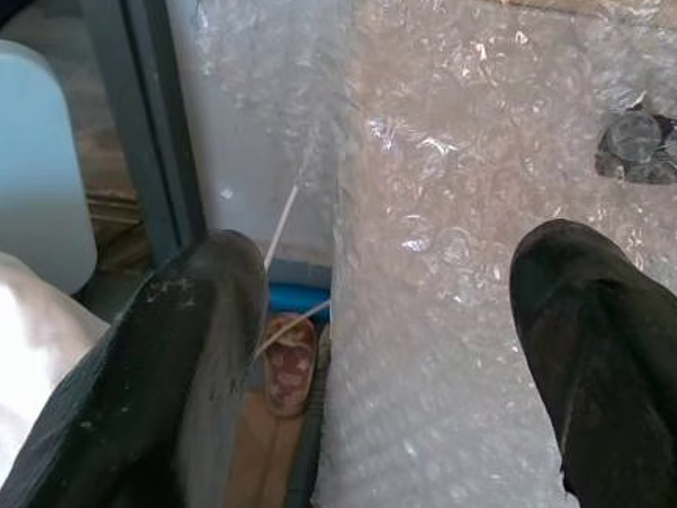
Of the point at x=8, y=313 and the point at x=621, y=363, which has the smaller depth? Answer in a sentence. Answer: Of the point at x=8, y=313 and the point at x=621, y=363, the lower depth value goes to the point at x=621, y=363.
Estimate the distance from the camera to the point at x=19, y=371. I need it in centimeters. Answer in a sentence. Answer: Measured from the camera, the point at x=19, y=371 is 27.6 cm away.
Find the real distance, not the image one, between the point at x=44, y=111 and the point at x=19, y=371. I need it in centimeters. Answer in a sentence. Answer: The estimated distance from the point at x=19, y=371 to the point at x=44, y=111 is 17.6 cm.
Could you estimate how far the point at x=521, y=110 is from the camera, in centimeters? Answer in a sentence. Answer: The picture puts the point at x=521, y=110 at a depth of 13.5 cm.
